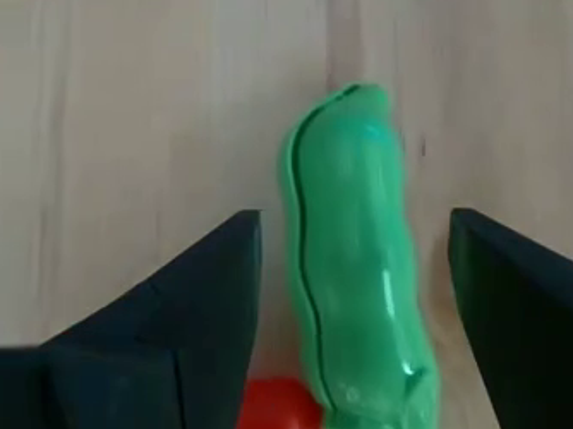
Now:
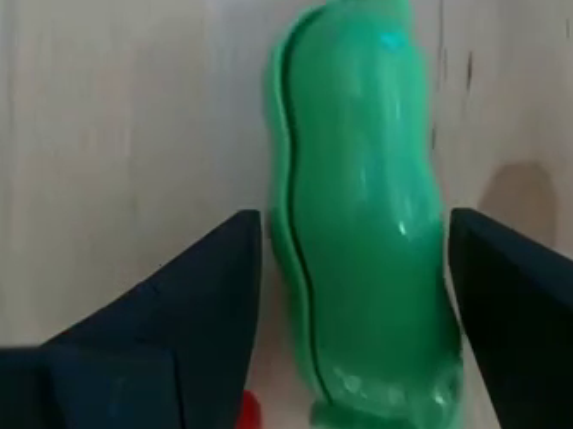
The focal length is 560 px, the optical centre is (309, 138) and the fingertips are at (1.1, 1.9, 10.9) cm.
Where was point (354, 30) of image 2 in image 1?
[345, 122]
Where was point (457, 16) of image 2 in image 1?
[411, 105]
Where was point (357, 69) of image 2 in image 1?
[348, 153]
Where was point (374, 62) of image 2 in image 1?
[362, 147]
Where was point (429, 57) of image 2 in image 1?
[400, 141]
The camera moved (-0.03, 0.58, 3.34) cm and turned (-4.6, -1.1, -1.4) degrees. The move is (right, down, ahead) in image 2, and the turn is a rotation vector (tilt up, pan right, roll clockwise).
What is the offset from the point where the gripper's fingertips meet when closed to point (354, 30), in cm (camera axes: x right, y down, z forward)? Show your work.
Match in image 1: (345, 122)
Lens distortion: small
Without the rotation = (345, 122) rotated by (4.6, 1.1, 1.4) degrees = (357, 78)
Parallax in y = 78 - 30 = 48 px
Pixels from centre = 78 - 138 = -60 px
Depth = (focal length · move down - pixels from centre · move ahead) / parallax = (560 · 0.58 - (-60) · 3.34) / 48 = (324.8 - (-200.4)) / 48 = 525.2 / 48 = 10.9 cm
Right of the camera = (x - centre x) · depth / focal length = (354 - 309) · 10.9 / 560 = 0.9 cm
Down from the camera = (y - centre y) · depth / focal length = (30 - 138) · 10.9 / 560 = -2.1 cm
Offset = (right, down, depth) - fingertips = (0.9, -2.1, 10.9) - (1.1, 1.9, 10.9) = (-0.2, -4.0, 0.0) cm
Between the fingers? no
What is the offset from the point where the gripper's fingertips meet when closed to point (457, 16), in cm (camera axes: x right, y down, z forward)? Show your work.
Match in image 1: (411, 105)
Lens distortion: small
Without the rotation = (411, 105) rotated by (4.6, 1.1, 1.4) degrees = (424, 62)
Parallax in y = 62 - 16 = 46 px
Pixels from centre = 62 - 138 = -76 px
Depth = (focal length · move down - pixels from centre · move ahead) / parallax = (560 · 0.58 - (-76) · 3.34) / 46 = (324.8 - (-253.84)) / 46 = 578.64 / 46 = 12.6 cm
Right of the camera = (x - centre x) · depth / focal length = (457 - 309) · 12.6 / 560 = 3.3 cm
Down from the camera = (y - centre y) · depth / focal length = (16 - 138) · 12.6 / 560 = -2.7 cm
Offset = (right, down, depth) - fingertips = (3.3, -2.7, 12.6) - (1.1, 1.9, 10.9) = (2.2, -4.6, 1.7) cm
Between the fingers? no
